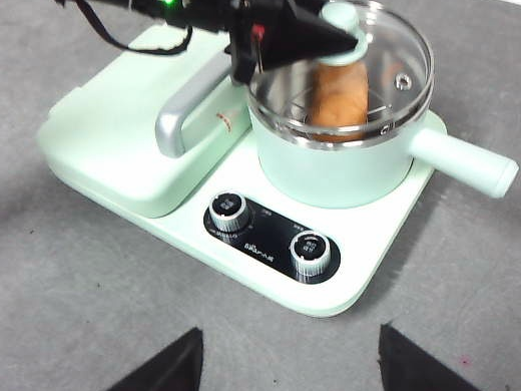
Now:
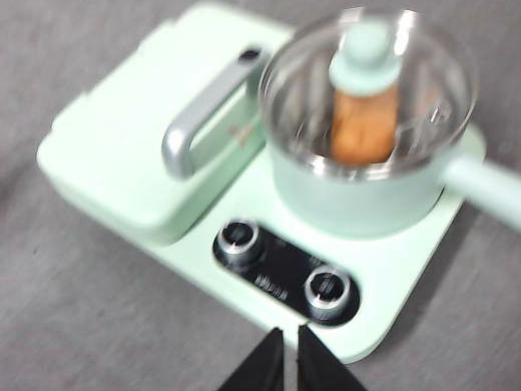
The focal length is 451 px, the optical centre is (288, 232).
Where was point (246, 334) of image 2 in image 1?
[237, 298]
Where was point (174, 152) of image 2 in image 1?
[167, 132]
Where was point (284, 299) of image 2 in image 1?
[270, 262]
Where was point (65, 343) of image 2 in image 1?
[64, 313]
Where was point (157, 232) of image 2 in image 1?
[152, 206]
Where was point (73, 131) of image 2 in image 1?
[71, 116]
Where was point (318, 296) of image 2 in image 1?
[301, 256]
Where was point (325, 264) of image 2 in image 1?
[307, 229]
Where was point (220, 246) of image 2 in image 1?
[212, 215]
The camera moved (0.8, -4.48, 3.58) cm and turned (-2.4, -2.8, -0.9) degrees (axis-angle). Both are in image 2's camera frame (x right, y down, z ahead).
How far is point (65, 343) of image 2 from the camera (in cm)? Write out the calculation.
In image 1: (64, 313)
Lens distortion: small
Corrected for the turn = (64, 313) rotated by (2.4, 2.8, 0.9) degrees = (91, 289)
Shift in y = 289 - 343 = -54 px
Pixels from centre = 289 - 232 = 57 px
Depth = (focal length * move down - pixels from centre * move ahead) / shift = (451 * (-4.48) - 57 * 3.58) / (-54) = (-2020.48 - 204.06) / (-54) = -2224.54 / (-54) = 41.2 cm
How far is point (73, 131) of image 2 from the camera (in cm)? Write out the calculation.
In image 1: (71, 116)
Lens distortion: small
Corrected for the turn = (71, 116) rotated by (2.4, 2.8, 0.9) degrees = (97, 95)
Shift in y = 95 - 131 = -36 px
Pixels from centre = 95 - 232 = -137 px
Depth = (focal length * move down - pixels from centre * move ahead) / shift = (451 * (-4.48) - (-137) * 3.58) / (-36) = (-2020.48 - (-490.46)) / (-36) = -1530.02 / (-36) = 42.5 cm
